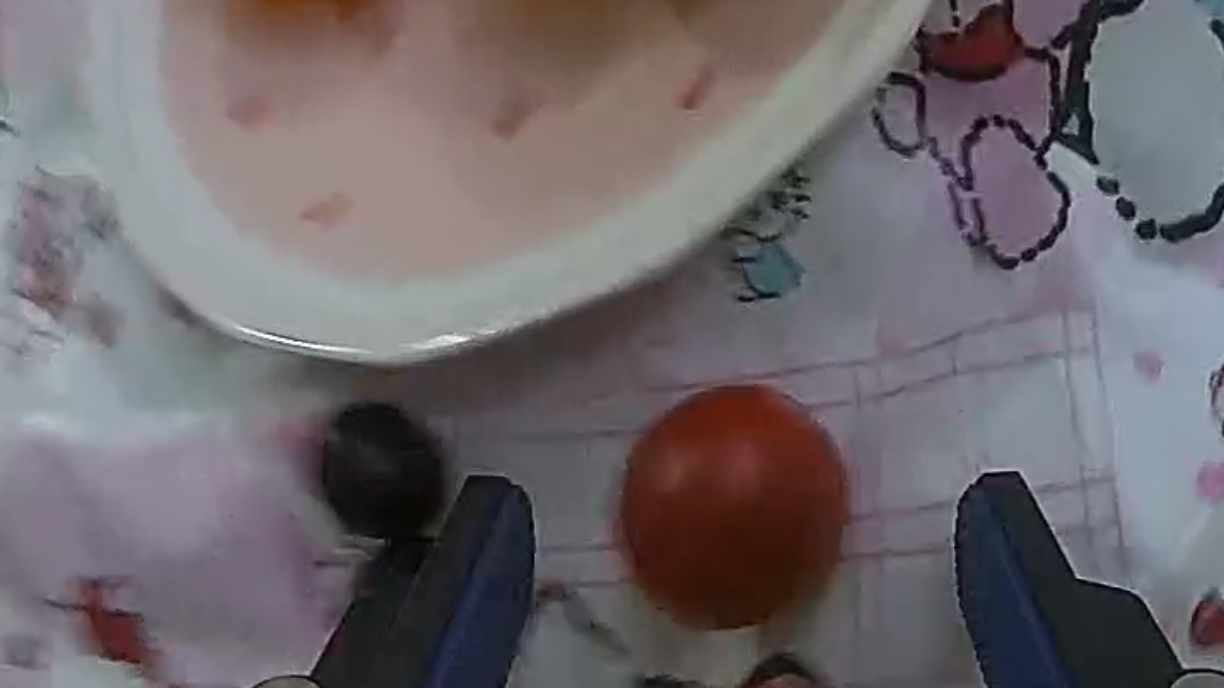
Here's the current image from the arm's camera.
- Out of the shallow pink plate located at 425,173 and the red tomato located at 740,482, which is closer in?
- Of the red tomato located at 740,482 and the shallow pink plate located at 425,173, the one nearer the lens is the red tomato.
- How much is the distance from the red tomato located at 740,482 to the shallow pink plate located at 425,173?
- The 3D distance between the red tomato located at 740,482 and the shallow pink plate located at 425,173 comes to 8.5 cm.
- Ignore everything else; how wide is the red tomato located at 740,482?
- The width of the red tomato located at 740,482 is 3.0 cm.
